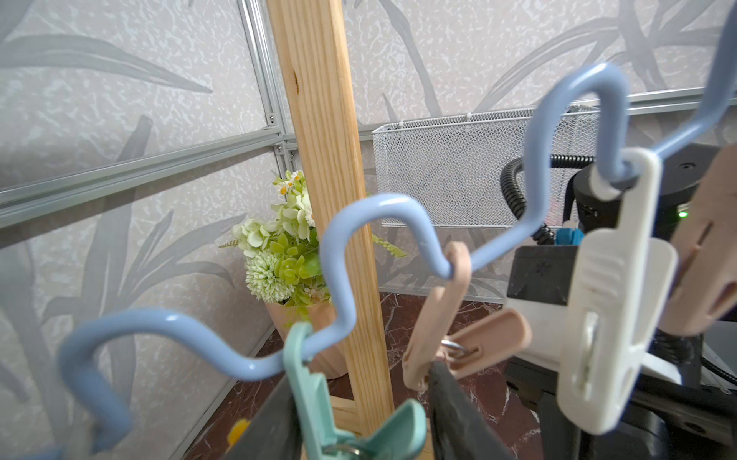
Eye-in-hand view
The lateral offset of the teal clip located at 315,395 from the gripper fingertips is 1.6 cm to the left.
